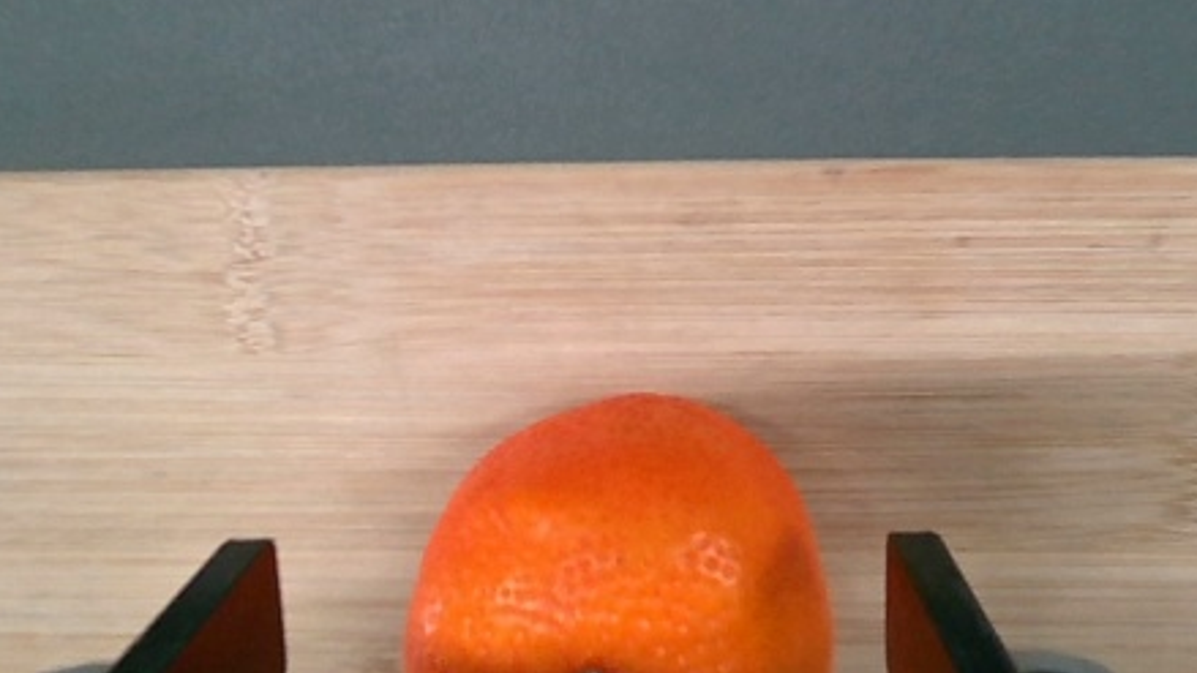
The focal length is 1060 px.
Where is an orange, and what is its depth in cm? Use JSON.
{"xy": [620, 619], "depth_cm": 14.5}
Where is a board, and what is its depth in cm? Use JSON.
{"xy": [865, 306], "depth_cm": 19.7}
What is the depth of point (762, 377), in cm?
19.9
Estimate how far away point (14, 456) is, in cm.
20.8
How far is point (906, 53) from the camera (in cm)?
20.7
